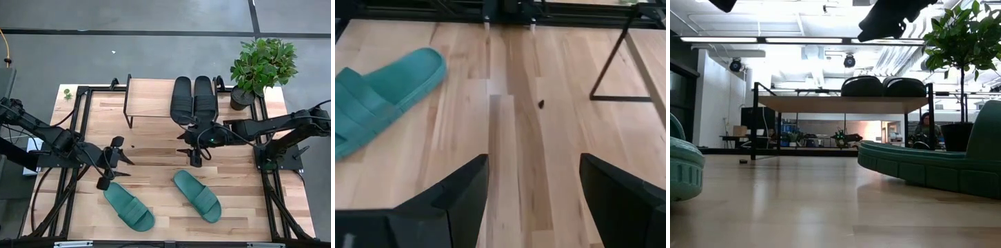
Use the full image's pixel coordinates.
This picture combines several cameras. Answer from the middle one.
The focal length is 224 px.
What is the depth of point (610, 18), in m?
0.56
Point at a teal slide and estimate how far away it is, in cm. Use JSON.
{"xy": [364, 103], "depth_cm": 31.4}
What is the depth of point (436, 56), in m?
0.41
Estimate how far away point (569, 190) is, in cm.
32.3
